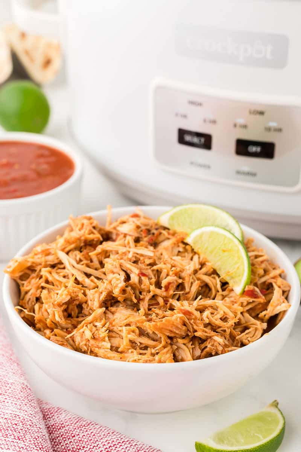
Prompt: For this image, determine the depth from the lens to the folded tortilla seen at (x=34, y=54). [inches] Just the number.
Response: 34.3

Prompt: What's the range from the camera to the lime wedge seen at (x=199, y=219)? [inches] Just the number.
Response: 21.6

